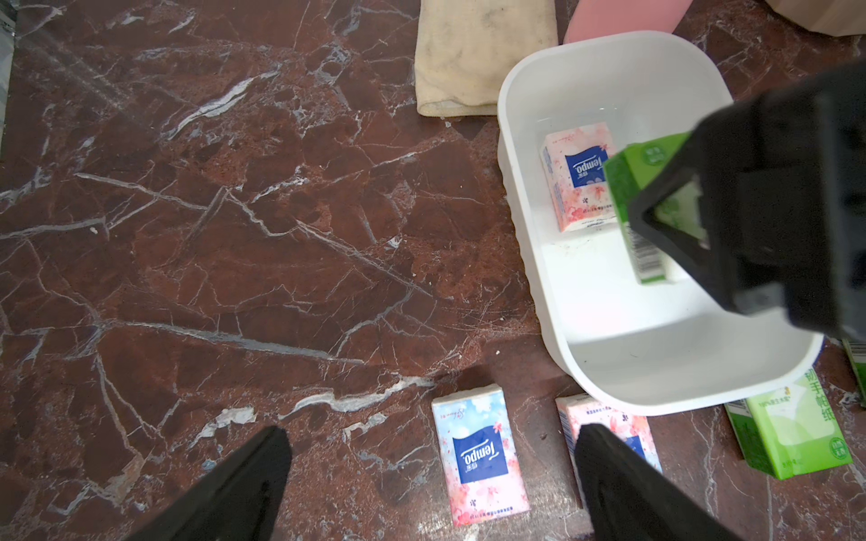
1. You're trying to reach the green packet near 786,427. Move left or right?
A. right
B. left
A
2. Is the white storage box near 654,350 leftward or rightward of the gripper?
A. right
B. left
A
3. How far in front of the end effector tip, along its axis, is the white storage box?
A. 18.7 centimetres
B. 12.5 centimetres
B
